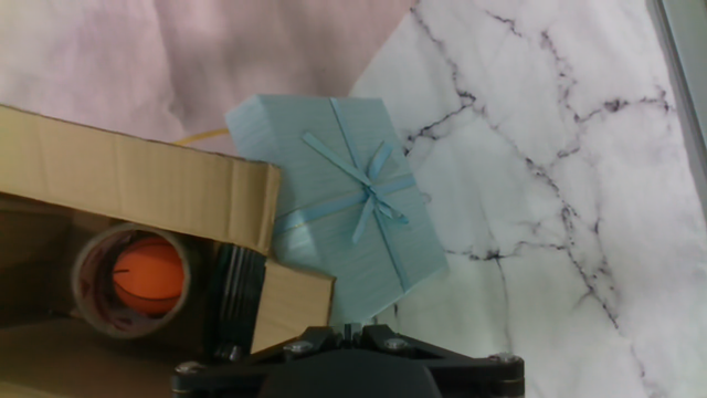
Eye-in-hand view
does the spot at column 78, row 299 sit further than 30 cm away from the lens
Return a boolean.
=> true
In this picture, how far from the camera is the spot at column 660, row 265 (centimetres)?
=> around 41.9 cm
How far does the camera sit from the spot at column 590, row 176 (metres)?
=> around 0.426 m
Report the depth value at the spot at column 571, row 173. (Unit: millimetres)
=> around 427 mm
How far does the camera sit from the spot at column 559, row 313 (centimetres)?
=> around 42.0 cm
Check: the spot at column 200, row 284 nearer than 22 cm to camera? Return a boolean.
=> false
